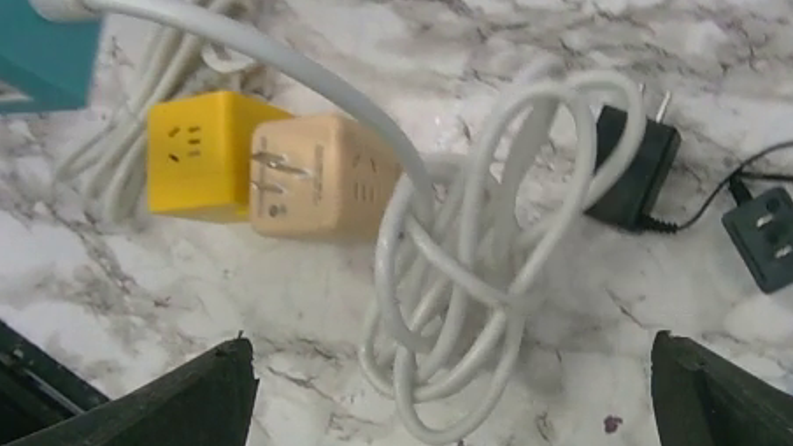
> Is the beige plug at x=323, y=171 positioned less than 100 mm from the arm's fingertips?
No.
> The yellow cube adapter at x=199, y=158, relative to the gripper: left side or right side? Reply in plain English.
Relative to the end effector, the yellow cube adapter at x=199, y=158 falls on the left.
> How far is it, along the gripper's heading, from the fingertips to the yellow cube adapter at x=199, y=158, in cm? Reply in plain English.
The axial distance from the jaws to the yellow cube adapter at x=199, y=158 is 18.7 cm.
